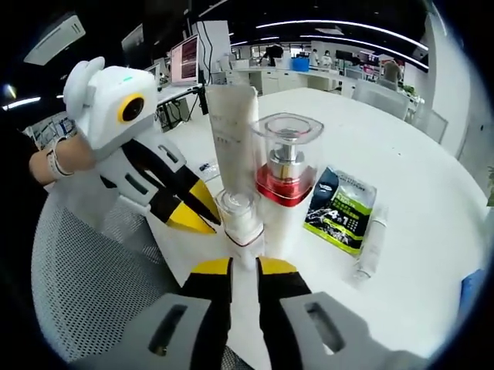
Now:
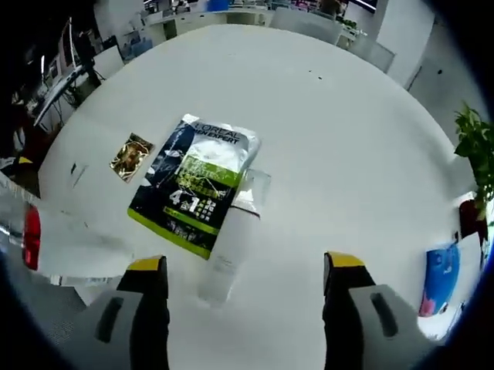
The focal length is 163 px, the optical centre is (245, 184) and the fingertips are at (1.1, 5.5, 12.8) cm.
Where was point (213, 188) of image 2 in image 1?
[355, 213]
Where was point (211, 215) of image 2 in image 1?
[355, 228]
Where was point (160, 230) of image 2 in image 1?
[321, 233]
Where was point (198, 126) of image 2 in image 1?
[339, 174]
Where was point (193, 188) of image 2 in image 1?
[344, 211]
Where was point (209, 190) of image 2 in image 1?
[353, 214]
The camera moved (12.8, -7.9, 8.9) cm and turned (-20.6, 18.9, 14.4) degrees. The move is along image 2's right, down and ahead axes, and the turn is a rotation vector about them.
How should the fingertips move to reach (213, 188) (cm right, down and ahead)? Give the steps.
Same point in image 1: (355, 213)
Lens distortion: too large to triangulate
Estimated depth ≈ 16.8 cm
Right of the camera = (x - centre x) * depth / focal length = (213 - 245) * 16.8 / 163 = -3.3 cm
Down from the camera = (y - centre y) * depth / focal length = (188 - 184) * 16.8 / 163 = 0.4 cm
From the fingertips = (right, down, depth) - fingertips = (-3.3, 0.4, 16.8) - (1.1, 5.5, 12.8) = (-4.4, -5.1, 4.0) cm
Between the fingers? no
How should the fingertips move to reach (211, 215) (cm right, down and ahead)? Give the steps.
Same point in image 1: (355, 228)
Lens distortion: too large to triangulate
Estimated depth ≈ 15.6 cm
Right of the camera ≈ -3.4 cm
Down from the camera ≈ 3.1 cm
From the fingertips = (right, down, depth) - fingertips = (-3.4, 3.1, 15.6) - (1.1, 5.5, 12.8) = (-4.5, -2.4, 2.8) cm
Between the fingers? no
